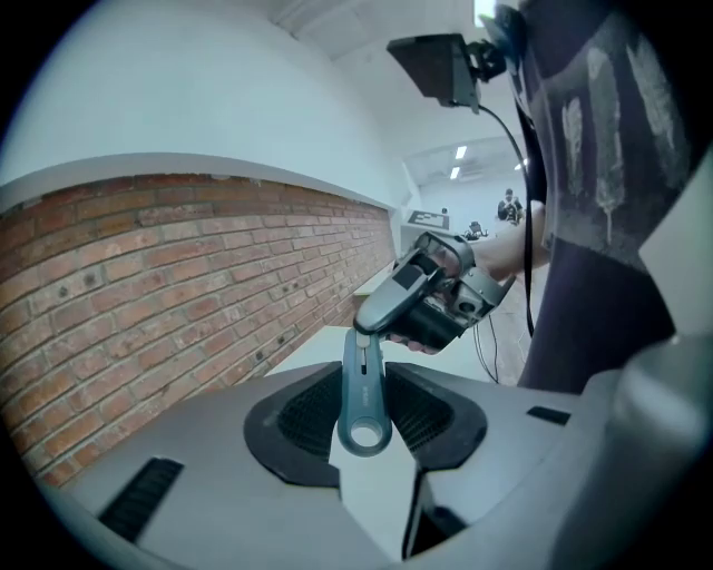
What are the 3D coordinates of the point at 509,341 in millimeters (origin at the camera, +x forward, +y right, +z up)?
(1249, 1437, -561)

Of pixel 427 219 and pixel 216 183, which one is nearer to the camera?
pixel 427 219

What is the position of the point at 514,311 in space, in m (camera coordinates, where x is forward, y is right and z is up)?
(1.605, 1.873, -0.344)

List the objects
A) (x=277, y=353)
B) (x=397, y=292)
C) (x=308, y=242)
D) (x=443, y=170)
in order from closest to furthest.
1. (x=397, y=292)
2. (x=277, y=353)
3. (x=308, y=242)
4. (x=443, y=170)

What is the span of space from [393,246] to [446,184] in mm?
4151

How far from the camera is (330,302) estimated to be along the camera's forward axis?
0.918 m

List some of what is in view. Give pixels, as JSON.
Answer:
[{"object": "knife", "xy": [362, 383]}]

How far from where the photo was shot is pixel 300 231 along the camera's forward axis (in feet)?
2.511

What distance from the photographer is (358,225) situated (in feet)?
4.329

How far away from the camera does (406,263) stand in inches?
6.27

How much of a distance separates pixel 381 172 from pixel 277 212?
1399mm

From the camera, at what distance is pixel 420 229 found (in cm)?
18.2

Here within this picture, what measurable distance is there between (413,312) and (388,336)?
1.49 inches

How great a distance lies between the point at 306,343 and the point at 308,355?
0.291 feet

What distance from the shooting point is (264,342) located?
54.8 centimetres

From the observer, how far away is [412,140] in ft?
5.884

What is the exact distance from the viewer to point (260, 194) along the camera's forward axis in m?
0.573

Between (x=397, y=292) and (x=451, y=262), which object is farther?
(x=451, y=262)
